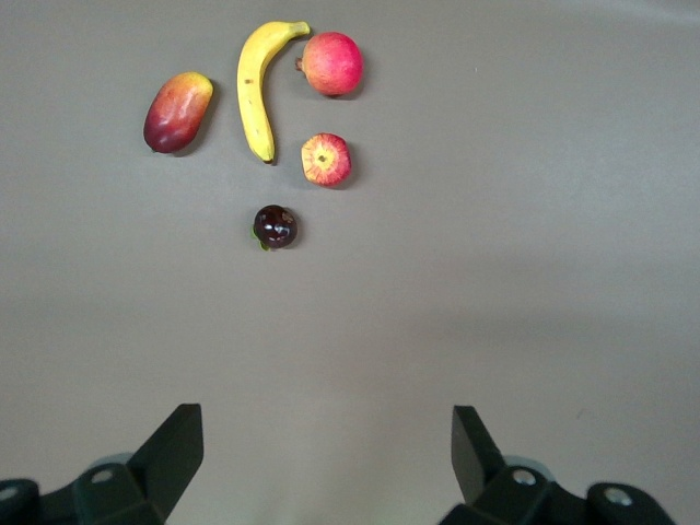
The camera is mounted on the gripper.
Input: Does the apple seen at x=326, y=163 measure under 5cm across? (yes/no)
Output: no
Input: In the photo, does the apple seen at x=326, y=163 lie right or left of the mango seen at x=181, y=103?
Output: right
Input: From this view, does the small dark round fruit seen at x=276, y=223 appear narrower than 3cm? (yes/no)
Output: no
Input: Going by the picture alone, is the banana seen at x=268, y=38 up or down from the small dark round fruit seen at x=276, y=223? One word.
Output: up
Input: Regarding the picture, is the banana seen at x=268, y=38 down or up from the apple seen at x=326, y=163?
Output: up
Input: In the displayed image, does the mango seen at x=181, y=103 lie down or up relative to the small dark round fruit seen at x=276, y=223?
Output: up
